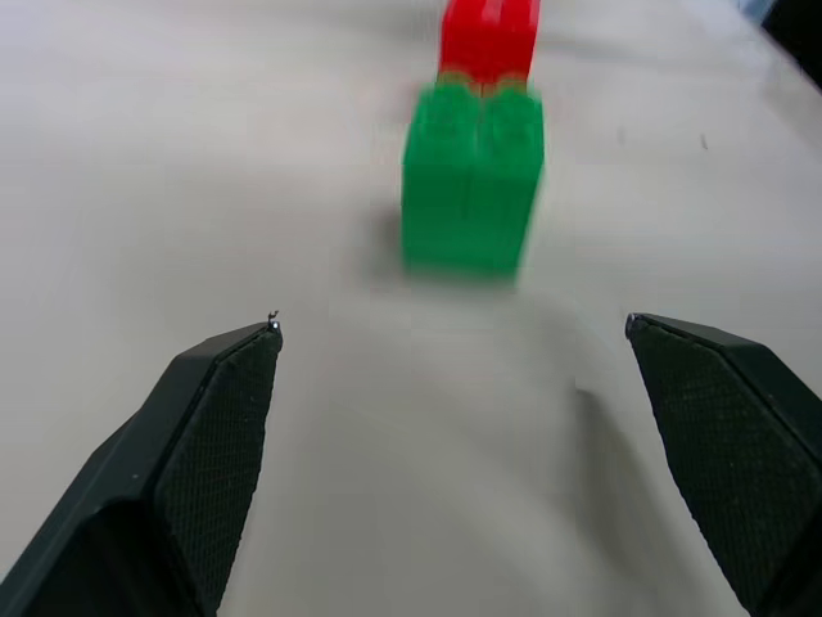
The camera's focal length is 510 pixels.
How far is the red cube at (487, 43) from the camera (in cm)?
17.2
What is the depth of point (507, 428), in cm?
11.2
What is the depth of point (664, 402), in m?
0.089
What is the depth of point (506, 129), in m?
0.122
